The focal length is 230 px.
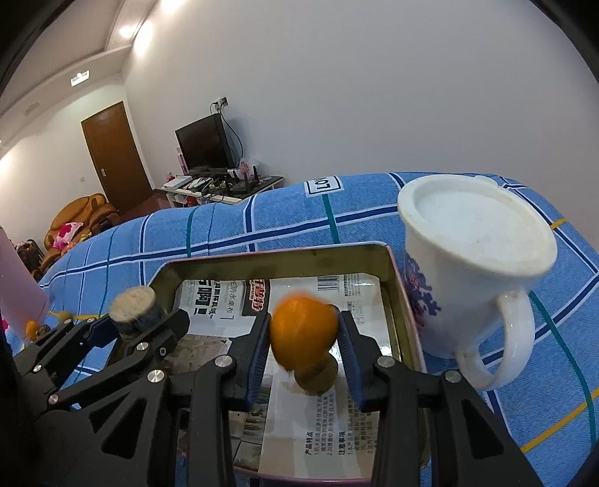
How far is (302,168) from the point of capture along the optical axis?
1.32 meters

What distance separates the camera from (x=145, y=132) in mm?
2563

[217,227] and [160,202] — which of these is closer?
[217,227]

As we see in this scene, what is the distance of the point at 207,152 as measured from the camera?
1.60 metres

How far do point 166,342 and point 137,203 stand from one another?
4.57 metres

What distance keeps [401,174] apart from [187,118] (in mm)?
2302

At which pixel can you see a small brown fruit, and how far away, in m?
(318, 373), 0.120 m

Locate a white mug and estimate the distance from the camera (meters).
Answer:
(476, 270), 0.073 meters

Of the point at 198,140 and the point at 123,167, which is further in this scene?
the point at 123,167

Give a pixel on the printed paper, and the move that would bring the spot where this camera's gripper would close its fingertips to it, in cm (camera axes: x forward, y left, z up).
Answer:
[318,446], offset (-2.8, -0.9, -7.4)

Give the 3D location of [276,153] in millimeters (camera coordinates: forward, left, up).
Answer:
(1376, 167, 679)

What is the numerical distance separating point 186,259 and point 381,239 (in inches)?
7.02

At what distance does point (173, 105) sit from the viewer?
5.667ft

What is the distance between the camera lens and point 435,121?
2.329ft

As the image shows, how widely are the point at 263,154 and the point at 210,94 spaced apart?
74.0 cm

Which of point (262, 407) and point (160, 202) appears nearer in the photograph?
point (262, 407)

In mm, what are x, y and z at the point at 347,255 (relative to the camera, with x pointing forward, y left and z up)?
(179, -36, 2)

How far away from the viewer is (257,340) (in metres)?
0.09

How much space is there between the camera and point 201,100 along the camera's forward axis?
147.0cm

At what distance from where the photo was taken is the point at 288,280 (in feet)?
0.66
